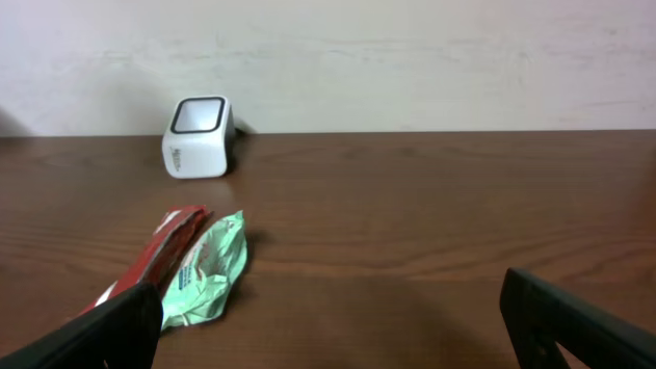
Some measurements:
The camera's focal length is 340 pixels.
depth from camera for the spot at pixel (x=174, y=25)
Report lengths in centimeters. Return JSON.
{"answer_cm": 52.9}

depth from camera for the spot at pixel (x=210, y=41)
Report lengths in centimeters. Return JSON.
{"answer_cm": 53.8}

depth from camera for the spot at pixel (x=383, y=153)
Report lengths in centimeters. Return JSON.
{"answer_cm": 53.3}

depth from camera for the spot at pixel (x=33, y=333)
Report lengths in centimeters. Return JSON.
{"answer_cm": 27.9}

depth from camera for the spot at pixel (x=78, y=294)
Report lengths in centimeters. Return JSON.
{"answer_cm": 31.2}

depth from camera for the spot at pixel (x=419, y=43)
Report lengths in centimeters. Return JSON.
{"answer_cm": 52.0}

